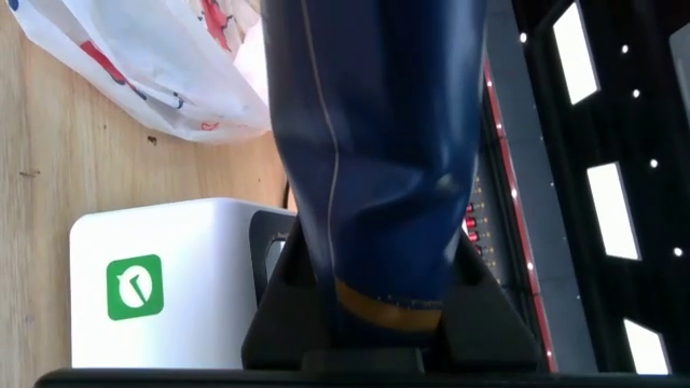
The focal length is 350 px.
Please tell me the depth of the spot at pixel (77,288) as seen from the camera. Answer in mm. about 106 mm
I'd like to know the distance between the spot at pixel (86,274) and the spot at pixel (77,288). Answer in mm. about 5 mm
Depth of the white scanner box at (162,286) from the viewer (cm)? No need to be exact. about 11 cm
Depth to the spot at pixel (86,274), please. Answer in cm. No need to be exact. about 11 cm
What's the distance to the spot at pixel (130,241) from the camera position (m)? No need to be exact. about 0.11 m
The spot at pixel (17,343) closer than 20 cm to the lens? yep
